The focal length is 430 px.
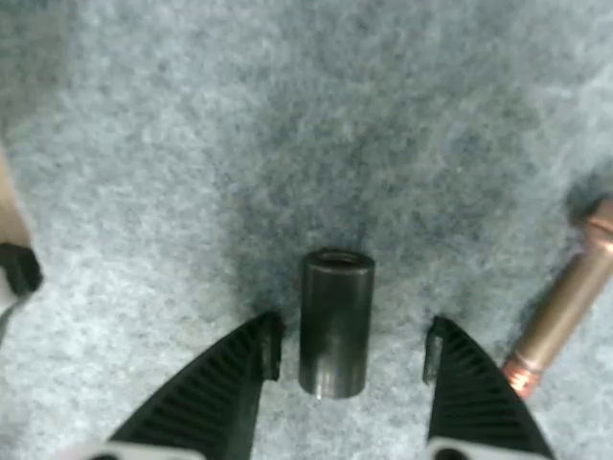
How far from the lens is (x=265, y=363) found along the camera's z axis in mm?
117

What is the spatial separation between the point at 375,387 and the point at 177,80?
10.7cm

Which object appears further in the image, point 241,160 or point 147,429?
point 241,160

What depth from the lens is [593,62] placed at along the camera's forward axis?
10.8cm

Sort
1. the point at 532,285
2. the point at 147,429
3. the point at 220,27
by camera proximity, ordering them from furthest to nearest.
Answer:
1. the point at 532,285
2. the point at 220,27
3. the point at 147,429

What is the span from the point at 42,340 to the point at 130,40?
91 millimetres

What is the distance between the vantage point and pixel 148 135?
0.112 metres

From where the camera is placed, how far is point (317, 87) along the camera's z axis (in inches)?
4.28

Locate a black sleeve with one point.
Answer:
[335, 321]

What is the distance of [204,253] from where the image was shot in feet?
0.402

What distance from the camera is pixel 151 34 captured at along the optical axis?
4.09 inches

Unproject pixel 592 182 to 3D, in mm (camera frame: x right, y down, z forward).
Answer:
(74, -13, 117)

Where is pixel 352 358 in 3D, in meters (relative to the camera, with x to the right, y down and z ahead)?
(0.010, 0.036, 0.121)

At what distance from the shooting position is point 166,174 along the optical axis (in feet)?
0.377

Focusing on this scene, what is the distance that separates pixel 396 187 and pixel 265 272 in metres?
0.044

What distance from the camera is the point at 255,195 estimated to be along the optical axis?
0.117 metres

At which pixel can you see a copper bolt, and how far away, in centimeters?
(565, 307), 12.0 centimeters

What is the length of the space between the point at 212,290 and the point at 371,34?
8.1 cm

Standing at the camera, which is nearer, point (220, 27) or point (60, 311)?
point (220, 27)
